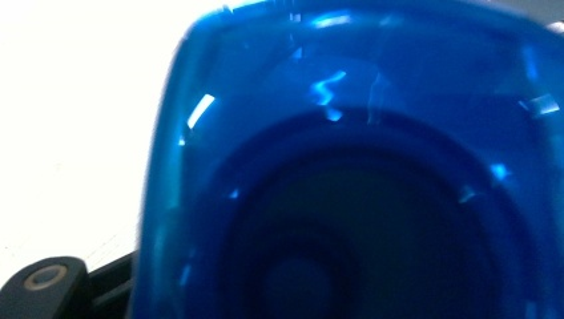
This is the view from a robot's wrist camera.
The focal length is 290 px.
[request] The point at <105, 176> is how far from the camera?
A. 6.2 cm
B. 18.8 cm
C. 9.0 cm
D. 13.0 cm
[reply] B
[request] Checking: how far is the point at <79, 57> from my camera right now?
A. 9.9 cm
B. 19.7 cm
[reply] B
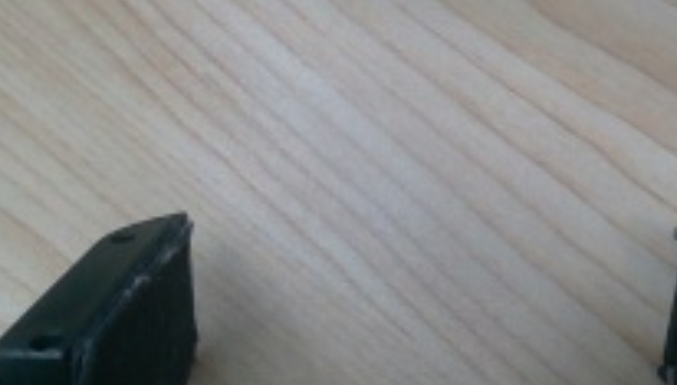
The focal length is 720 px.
[request] The point at <257, 215> is how far from the camera?
A. 36.6 cm
B. 17.2 cm
C. 25.0 cm
D. 11.7 cm
[reply] D
[request] Checking: how far is the point at <113, 218> from my camera right now?
A. 8.1 cm
B. 11.8 cm
C. 5.6 cm
D. 17.2 cm
[reply] B
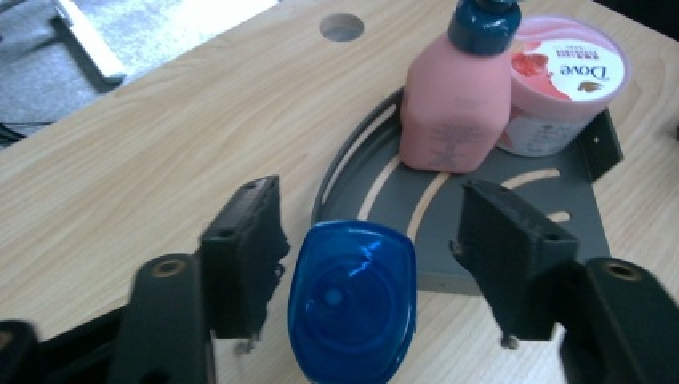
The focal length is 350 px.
[request] The point at <487, 338> is how far from the camera?
A. 23.4 cm
B. 43.0 cm
C. 6.9 cm
D. 12.7 cm
[reply] A
[request] Checking: how far is the point at <186, 293> from my camera right now?
A. 15.8 cm
B. 25.2 cm
C. 9.9 cm
D. 6.2 cm
[reply] D
